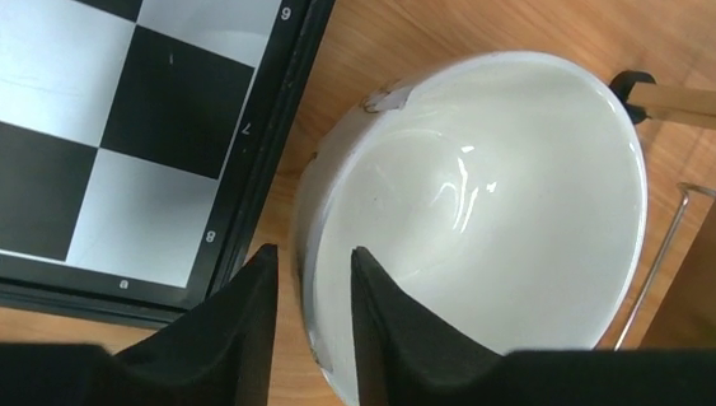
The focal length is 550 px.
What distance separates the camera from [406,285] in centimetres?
21.0

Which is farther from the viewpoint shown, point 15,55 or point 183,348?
point 15,55

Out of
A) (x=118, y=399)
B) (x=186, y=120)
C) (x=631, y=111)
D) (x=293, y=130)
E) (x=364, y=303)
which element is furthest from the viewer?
(x=631, y=111)

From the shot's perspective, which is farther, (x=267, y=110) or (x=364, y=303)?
(x=267, y=110)

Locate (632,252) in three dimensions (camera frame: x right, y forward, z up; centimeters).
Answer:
(8.7, 18.2, -1.6)

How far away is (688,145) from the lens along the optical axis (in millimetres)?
277

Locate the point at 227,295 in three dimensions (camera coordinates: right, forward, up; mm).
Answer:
(-26, 105, -18)

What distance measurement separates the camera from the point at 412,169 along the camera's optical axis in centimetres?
19.4

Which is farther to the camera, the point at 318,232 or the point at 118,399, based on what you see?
the point at 318,232

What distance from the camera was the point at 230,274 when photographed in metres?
0.173

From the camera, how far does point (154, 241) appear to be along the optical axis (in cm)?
16.0

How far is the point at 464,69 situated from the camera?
0.459 feet

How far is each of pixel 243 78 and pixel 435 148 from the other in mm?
72

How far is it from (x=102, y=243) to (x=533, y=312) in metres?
0.143

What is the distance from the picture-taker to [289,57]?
16.1 cm

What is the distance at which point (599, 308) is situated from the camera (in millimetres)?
187

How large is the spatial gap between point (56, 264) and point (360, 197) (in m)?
0.096

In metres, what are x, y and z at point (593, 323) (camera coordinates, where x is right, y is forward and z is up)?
(0.077, 0.187, -0.040)

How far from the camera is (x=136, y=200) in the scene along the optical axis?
15.4 cm

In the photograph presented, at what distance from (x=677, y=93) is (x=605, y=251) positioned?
8.1 cm

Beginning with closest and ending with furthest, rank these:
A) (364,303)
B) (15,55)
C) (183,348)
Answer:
(183,348) → (364,303) → (15,55)

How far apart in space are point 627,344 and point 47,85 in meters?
0.297

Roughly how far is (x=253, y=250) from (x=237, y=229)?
1.01 inches
